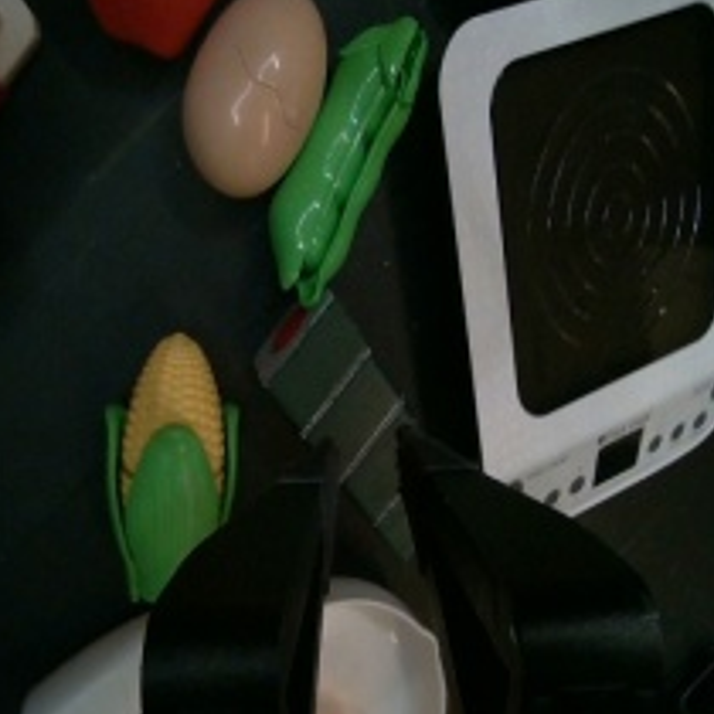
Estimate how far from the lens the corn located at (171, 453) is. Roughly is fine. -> Close to 19 centimetres.
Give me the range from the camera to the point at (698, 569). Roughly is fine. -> Looks like 33 centimetres.
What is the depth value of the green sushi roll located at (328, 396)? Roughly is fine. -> Looks like 20 centimetres.
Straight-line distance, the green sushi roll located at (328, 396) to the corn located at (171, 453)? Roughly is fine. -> Approximately 6 centimetres.
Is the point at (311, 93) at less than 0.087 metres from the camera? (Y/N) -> N
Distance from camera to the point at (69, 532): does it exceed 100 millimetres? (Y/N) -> Y
